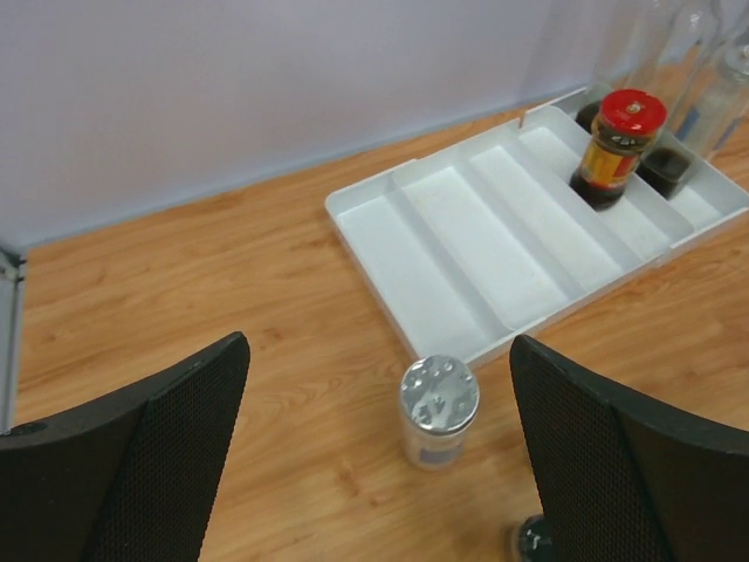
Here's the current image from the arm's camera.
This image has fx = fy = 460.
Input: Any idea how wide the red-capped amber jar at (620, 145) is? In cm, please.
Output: about 6.1 centimeters
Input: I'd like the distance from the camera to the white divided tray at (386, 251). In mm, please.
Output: about 568 millimeters
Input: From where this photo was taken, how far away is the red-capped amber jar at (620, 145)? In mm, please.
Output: about 488 millimeters
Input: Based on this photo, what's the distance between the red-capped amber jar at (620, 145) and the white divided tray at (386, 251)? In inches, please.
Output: about 11.2 inches
